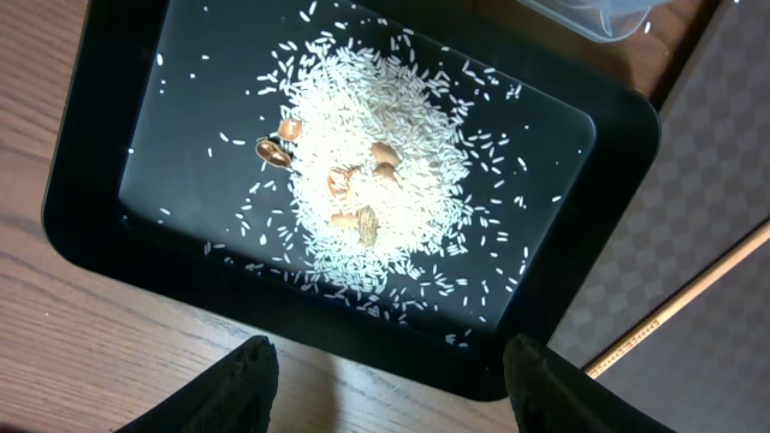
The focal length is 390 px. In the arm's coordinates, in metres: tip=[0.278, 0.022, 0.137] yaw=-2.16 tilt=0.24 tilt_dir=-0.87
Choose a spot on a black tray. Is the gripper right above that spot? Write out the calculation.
Black tray: pixel (579, 122)
Spot straight below the gripper: (370, 220)
Error right in the picture ≈ 0.122 m
Error up in the picture ≈ 0.057 m
Picture right, in the arm's axes = (cos(yaw), sin(yaw)) = (cos(-2.16), sin(-2.16)) = (-0.556, -0.831)
Picture up, in the arm's axes = (-sin(yaw), cos(yaw)) = (0.831, -0.556)
Move = error right × picture right + error up × picture up = 0.122 × (-0.556, -0.831) + 0.057 × (0.831, -0.556) = (-0.020, -0.133) m
New position = tip + move = (0.278, 0.022) + (-0.020, -0.133) = (0.258, -0.111) m
Length of the move = √((-0.020)² + (-0.133)²) = 0.134 m
Lined up (within 0.02 m)? 0.134 ≥ 0.02, so no
